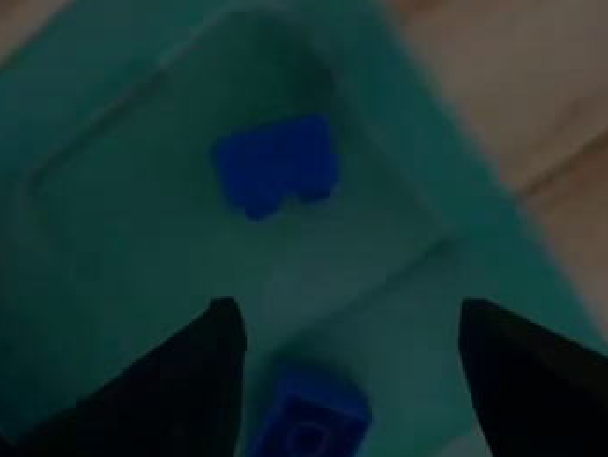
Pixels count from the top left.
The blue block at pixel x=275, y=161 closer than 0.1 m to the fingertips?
Yes.
